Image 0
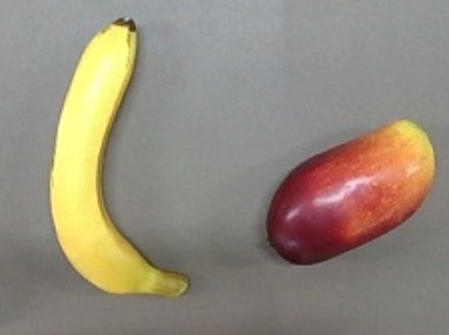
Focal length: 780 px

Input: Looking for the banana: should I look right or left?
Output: Left
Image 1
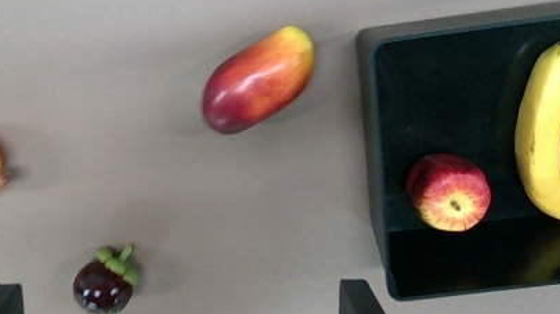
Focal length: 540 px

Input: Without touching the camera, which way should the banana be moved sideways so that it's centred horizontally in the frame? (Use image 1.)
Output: Left
